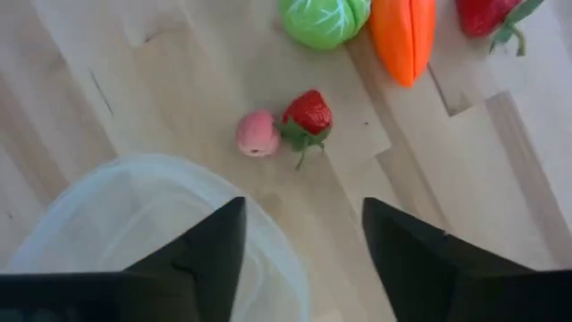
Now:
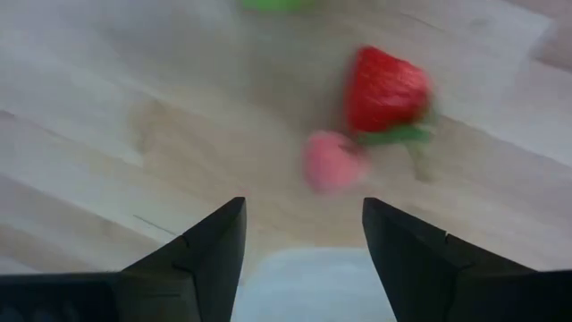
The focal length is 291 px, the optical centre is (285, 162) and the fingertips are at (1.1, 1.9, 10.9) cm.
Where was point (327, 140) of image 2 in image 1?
[268, 113]
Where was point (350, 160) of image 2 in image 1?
[272, 134]
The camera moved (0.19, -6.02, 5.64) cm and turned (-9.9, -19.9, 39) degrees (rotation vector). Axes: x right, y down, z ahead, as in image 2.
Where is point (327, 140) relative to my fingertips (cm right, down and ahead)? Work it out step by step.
Match in image 1: (268, 113)
Lens distortion: small
Without the rotation = (268, 113) rotated by (9.9, 19.9, -39) degrees = (318, 50)
Shift in y = 50 − 140 = -90 px
Pixels from centre = 50 − 162 = -112 px
Depth = (focal length × move down − pixels from centre × move ahead) ÷ shift = (291 × (-6.02) − (-112) × 5.64) ÷ (-90) = (-1751.82 − (-631.68)) ÷ (-90) = -1120.14 ÷ (-90) = 12.4 cm
Right of the camera = (x − centre x) × depth ÷ focal length = (327 − 285) × 12.4 ÷ 291 = 1.8 cm
Down from the camera = (y − centre y) × depth ÷ focal length = (140 − 162) × 12.4 ÷ 291 = -0.9 cm
From the fingertips = (right, down, depth) − fingertips = (1.8, -0.9, 12.4) − (1.1, 1.9, 10.9) = (0.7, -2.8, 1.5) cm
If I closed now, would that point be between the fingertips? no
